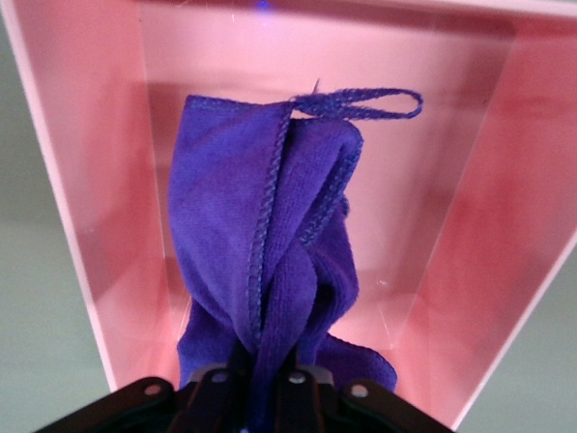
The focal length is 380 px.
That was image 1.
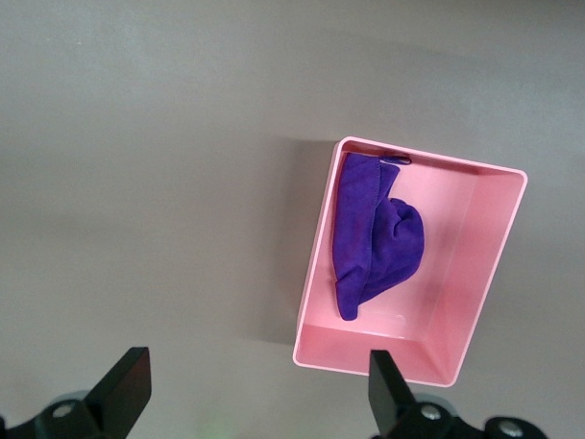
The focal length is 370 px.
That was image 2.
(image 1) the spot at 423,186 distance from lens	0.27 m
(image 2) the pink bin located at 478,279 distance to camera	0.51 m
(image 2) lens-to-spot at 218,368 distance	0.64 m
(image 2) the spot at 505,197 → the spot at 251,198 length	0.35 m
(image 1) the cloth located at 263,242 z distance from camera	0.13 m
